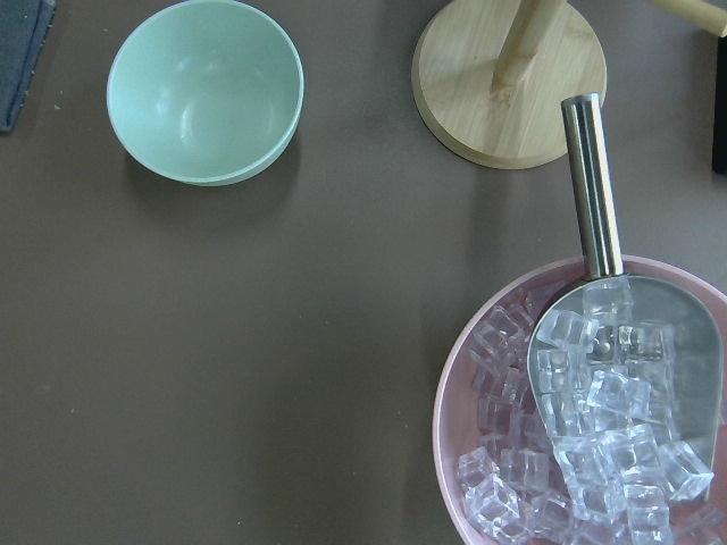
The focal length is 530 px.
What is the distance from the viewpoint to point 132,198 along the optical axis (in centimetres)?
40.6

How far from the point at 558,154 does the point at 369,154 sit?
0.145 m

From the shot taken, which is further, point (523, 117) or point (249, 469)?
point (523, 117)

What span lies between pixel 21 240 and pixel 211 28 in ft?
0.710

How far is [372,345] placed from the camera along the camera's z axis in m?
0.387

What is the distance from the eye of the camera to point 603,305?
29.5 centimetres

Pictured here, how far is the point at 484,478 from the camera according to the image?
314 millimetres

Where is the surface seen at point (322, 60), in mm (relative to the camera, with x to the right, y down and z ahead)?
(-34, -169, 422)

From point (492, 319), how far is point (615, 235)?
0.085 meters

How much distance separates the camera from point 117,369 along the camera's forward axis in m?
0.386

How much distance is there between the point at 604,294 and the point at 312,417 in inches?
8.39

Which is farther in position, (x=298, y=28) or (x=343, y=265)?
(x=298, y=28)

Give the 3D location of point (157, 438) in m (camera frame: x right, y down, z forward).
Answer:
(-0.149, 0.121, 0.378)

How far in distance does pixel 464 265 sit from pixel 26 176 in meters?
0.346

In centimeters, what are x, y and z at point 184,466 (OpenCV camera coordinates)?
(-12.9, 14.0, 37.5)

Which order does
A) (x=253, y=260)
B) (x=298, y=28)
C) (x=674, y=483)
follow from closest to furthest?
(x=674, y=483)
(x=253, y=260)
(x=298, y=28)

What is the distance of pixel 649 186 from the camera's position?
0.403m

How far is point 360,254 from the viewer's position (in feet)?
1.304

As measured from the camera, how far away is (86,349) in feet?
1.274

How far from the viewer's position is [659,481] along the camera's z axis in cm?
28.5

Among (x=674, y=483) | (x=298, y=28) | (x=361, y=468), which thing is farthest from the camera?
(x=298, y=28)

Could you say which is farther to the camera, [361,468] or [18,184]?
[18,184]

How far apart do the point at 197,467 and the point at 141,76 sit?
28.3cm
